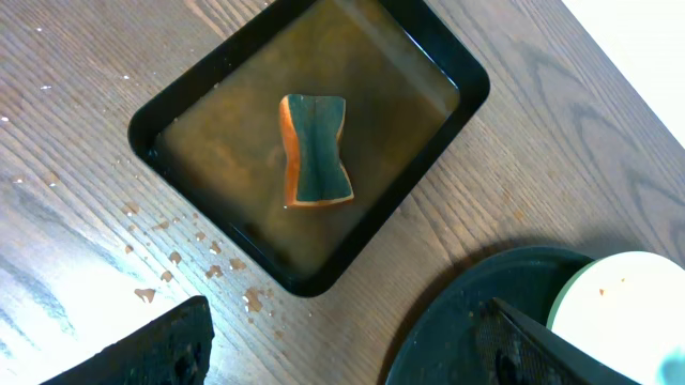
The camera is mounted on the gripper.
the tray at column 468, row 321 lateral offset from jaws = right: 11.9 cm
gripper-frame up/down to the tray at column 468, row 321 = down: 18.7 cm
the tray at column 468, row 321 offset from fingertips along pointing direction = 17.7 cm
